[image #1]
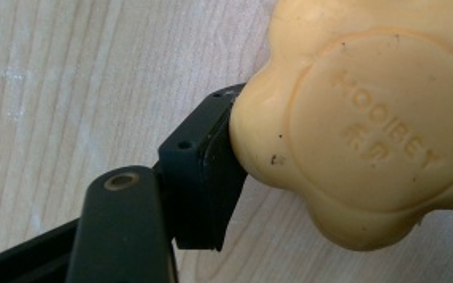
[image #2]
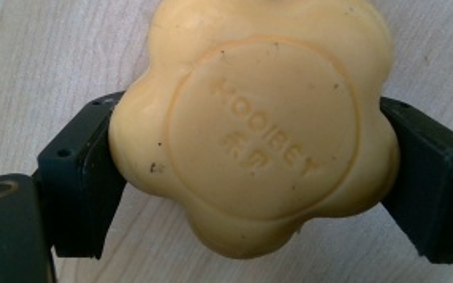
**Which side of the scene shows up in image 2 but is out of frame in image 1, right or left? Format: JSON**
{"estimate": "right"}

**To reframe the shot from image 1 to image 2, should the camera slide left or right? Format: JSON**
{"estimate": "right"}

